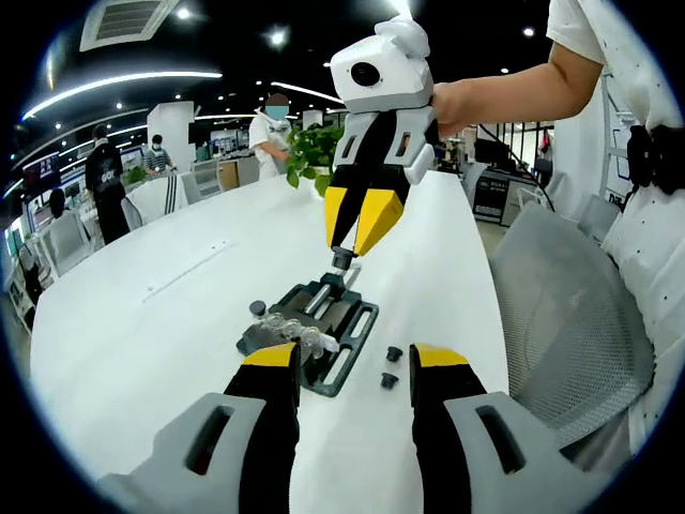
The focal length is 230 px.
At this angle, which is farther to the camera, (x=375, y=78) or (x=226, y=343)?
(x=226, y=343)

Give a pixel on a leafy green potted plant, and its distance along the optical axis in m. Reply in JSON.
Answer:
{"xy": [311, 161], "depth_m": 0.733}

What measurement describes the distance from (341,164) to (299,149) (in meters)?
0.66

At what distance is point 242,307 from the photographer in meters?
0.31

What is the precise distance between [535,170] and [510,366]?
3405 millimetres

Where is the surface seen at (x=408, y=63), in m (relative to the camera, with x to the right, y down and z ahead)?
(0.043, -0.138, 0.123)

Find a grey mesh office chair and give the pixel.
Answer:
(567, 311)

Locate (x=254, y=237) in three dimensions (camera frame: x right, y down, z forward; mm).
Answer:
(-244, -29, 540)

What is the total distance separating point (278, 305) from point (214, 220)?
598 mm

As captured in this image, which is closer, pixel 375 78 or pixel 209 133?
pixel 375 78

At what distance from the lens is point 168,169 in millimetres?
2725

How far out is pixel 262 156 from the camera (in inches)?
56.74

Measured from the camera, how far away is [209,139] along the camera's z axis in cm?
303.3

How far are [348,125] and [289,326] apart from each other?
204 mm

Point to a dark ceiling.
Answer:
(226, 44)

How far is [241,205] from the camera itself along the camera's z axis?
0.82m

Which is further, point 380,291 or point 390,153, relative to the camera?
point 380,291

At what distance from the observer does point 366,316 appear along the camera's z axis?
299 mm

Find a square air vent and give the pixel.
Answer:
[126,19]

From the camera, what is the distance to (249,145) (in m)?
1.34

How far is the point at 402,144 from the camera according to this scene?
0.522 ft
